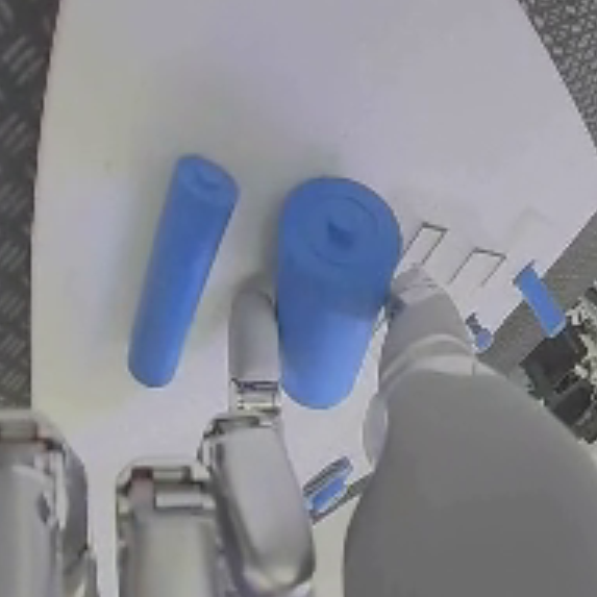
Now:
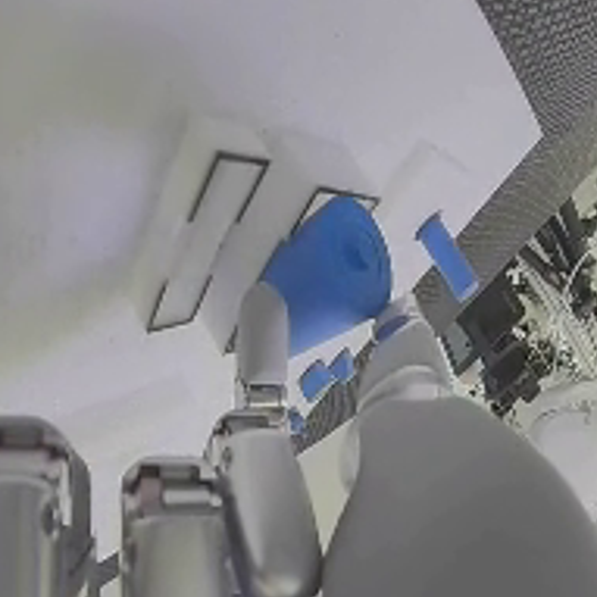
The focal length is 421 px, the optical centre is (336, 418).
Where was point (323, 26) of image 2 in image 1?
[481, 132]
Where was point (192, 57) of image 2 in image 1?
[406, 154]
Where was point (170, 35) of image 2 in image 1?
[399, 140]
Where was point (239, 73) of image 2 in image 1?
[429, 165]
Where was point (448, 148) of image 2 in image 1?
[543, 210]
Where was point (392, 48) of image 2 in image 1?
[517, 142]
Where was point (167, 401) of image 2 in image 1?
[314, 415]
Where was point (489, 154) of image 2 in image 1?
[571, 212]
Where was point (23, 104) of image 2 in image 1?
[308, 175]
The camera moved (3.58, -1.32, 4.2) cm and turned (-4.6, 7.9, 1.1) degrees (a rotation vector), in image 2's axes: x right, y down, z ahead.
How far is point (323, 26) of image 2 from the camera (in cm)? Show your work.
In image 1: (481, 132)
Lens distortion: too large to triangulate
Estimated depth ≈ 9.2 cm
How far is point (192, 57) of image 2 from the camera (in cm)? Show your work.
In image 1: (406, 154)
Lens distortion: too large to triangulate
Estimated depth ≈ 7.6 cm
